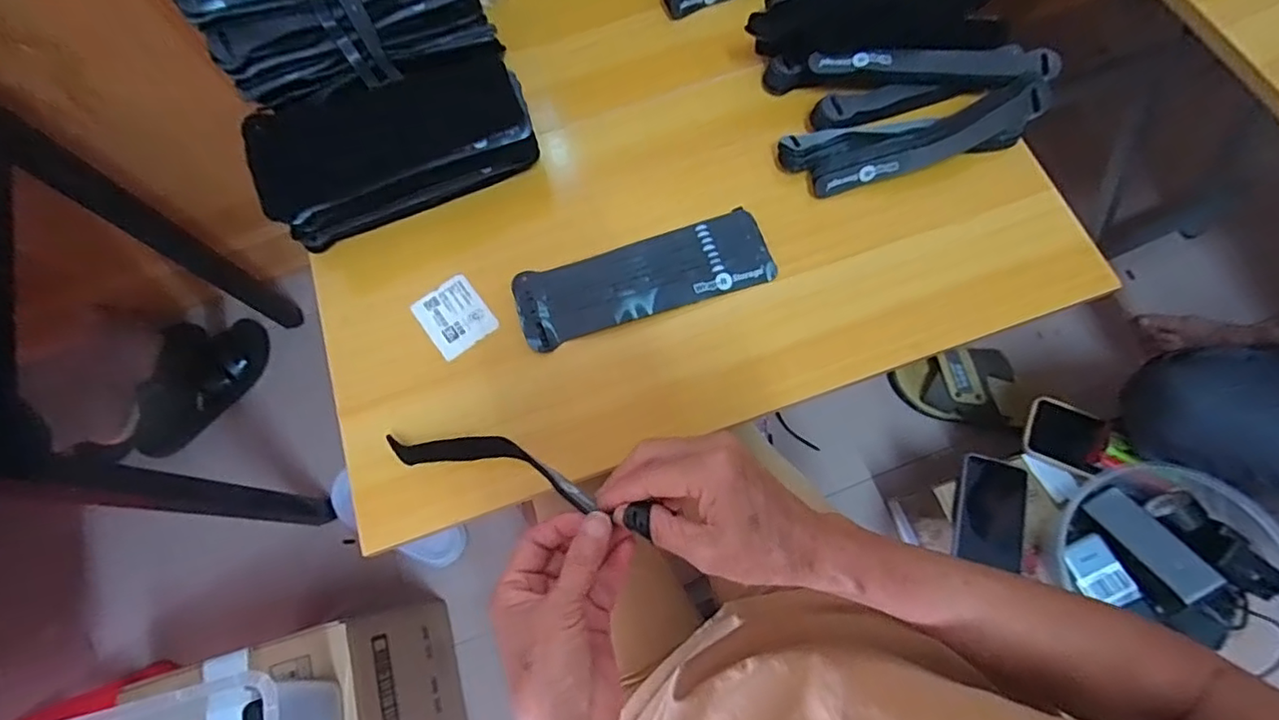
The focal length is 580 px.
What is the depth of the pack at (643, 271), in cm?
45.6
